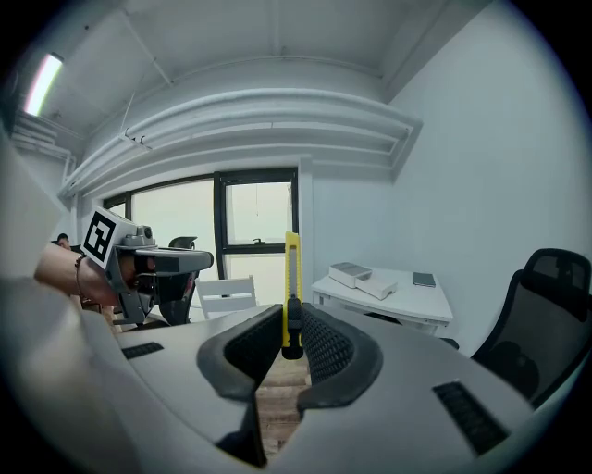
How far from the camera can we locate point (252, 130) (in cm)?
106.9

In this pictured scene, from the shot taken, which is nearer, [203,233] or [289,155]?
[289,155]

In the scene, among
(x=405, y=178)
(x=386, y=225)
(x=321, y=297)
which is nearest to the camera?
(x=321, y=297)

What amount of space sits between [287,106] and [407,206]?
1.37 metres

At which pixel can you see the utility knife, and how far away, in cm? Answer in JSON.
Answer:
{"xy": [291, 279], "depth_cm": 11.7}

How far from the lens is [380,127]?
37.72 inches

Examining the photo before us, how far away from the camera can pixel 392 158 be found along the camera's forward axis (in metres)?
1.25

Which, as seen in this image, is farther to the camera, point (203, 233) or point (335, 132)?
point (203, 233)

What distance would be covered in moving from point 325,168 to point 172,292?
1395mm

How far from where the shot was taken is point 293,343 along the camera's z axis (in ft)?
0.32

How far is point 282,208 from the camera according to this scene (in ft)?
5.06

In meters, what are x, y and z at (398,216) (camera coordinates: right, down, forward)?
(1.072, -0.195, 1.276)

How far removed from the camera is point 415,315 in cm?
47.7

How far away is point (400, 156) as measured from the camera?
1.13 meters

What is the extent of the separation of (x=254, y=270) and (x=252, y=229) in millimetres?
485

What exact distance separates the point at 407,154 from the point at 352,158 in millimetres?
553

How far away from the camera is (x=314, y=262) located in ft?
4.30

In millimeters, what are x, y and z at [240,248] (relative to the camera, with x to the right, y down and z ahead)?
(-612, 154, 1485)
